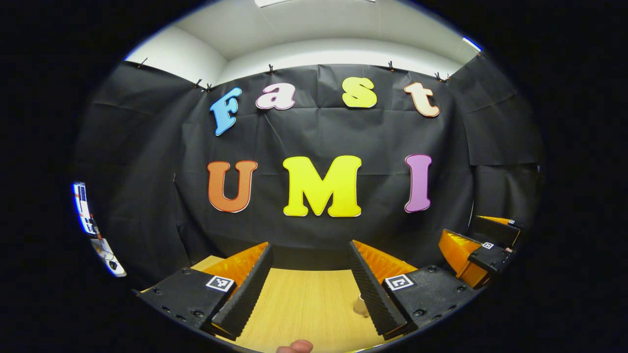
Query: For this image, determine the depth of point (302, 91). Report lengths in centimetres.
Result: 41.0 cm.
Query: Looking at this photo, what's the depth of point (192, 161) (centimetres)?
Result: 42.7 cm.
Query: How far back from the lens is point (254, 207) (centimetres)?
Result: 40.5 cm.
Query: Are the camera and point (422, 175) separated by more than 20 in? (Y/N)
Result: N.
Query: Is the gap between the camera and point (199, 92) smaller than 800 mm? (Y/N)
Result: Y.
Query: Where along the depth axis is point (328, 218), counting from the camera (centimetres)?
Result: 37.9 cm.
